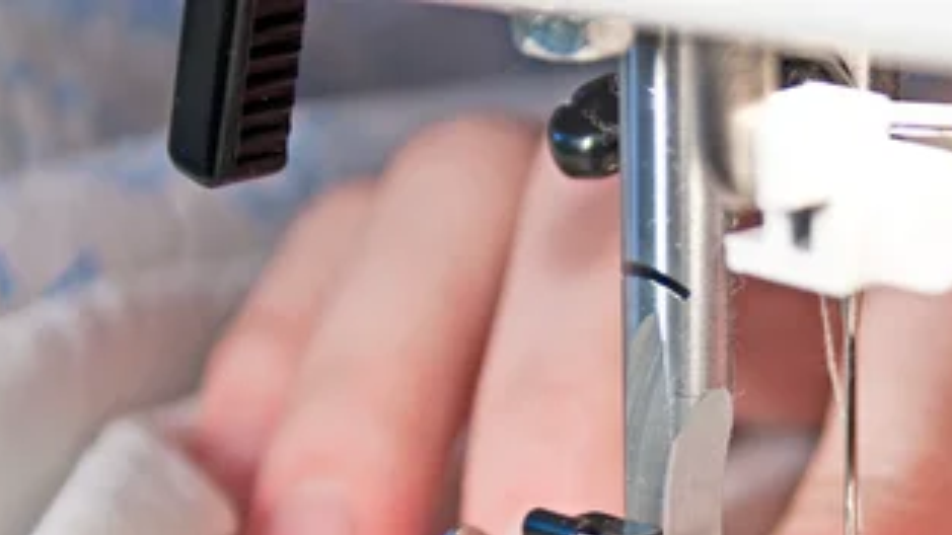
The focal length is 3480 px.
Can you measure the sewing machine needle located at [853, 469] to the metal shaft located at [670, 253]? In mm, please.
23

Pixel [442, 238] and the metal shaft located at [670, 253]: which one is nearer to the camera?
metal shaft located at [670, 253]

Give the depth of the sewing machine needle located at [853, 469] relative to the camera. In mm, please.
240

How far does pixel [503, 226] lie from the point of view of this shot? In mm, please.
317

